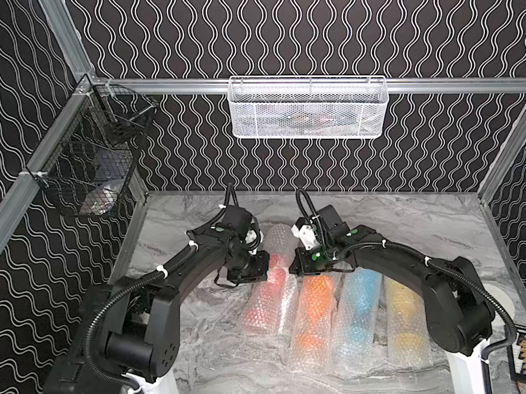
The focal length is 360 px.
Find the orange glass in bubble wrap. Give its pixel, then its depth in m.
(311, 348), 0.811 m
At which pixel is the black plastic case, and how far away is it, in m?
(80, 384), 0.667 m
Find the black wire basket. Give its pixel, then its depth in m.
(86, 163), 0.952 m
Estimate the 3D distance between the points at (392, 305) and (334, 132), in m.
0.46
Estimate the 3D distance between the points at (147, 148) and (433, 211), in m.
0.94
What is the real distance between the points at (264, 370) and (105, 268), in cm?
56.1
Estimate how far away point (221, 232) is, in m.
0.69
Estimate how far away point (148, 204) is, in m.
1.21
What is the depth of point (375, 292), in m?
0.92
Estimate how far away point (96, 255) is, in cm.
100.8
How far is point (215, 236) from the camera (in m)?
0.67
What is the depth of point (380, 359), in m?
0.88
